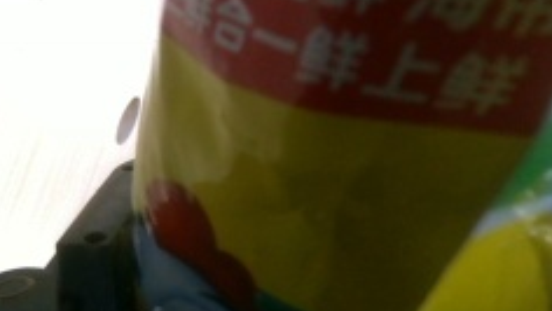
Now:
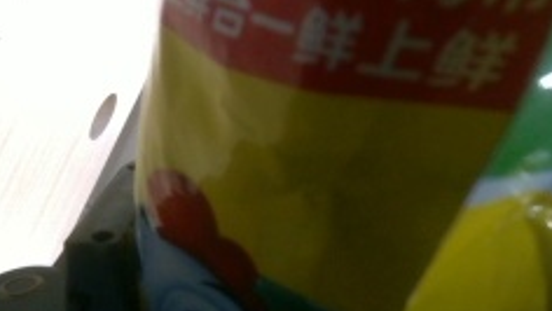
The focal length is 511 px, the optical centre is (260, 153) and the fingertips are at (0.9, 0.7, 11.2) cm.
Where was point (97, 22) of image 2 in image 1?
[111, 26]
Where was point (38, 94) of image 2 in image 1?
[61, 103]
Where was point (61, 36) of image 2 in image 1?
[78, 43]
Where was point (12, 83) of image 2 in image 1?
[35, 93]
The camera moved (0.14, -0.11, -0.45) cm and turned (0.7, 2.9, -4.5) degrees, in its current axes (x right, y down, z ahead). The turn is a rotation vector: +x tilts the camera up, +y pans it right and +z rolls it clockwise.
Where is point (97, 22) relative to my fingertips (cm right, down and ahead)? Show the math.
In image 1: (111, 26)
Lens distortion: small
With the camera's turn undone = (111, 26) rotated by (-0.7, -2.9, 4.5) degrees = (93, 18)
Disparity in x = 93 - 97 = -4 px, too small to triangulate
Depth by eye ~ 31.7 cm
Right of the camera = (x - centre x) * depth / focal length = (97 - 260) * 31.7 / 511 = -10.1 cm
Down from the camera = (y - centre y) * depth / focal length = (22 - 153) * 31.7 / 511 = -8.1 cm
Offset = (right, down, depth) - fingertips = (-10.1, -8.1, 31.7) - (0.9, 0.7, 11.2) = (-11.0, -8.8, 20.5) cm
Between the fingers? no
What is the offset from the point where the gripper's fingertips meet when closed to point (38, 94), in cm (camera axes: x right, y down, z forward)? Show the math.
In image 1: (61, 103)
Lens distortion: small
With the camera's turn undone = (61, 103) rotated by (-0.7, -2.9, 4.5) degrees = (35, 92)
Disparity in x = 35 - 38 = -3 px, too small to triangulate
Depth by eye ~ 29.2 cm
Right of the camera = (x - centre x) * depth / focal length = (38 - 260) * 29.2 / 511 = -12.7 cm
Down from the camera = (y - centre y) * depth / focal length = (94 - 153) * 29.2 / 511 = -3.4 cm
Offset = (right, down, depth) - fingertips = (-12.7, -3.4, 29.2) - (0.9, 0.7, 11.2) = (-13.6, -4.1, 18.0) cm
Between the fingers? no
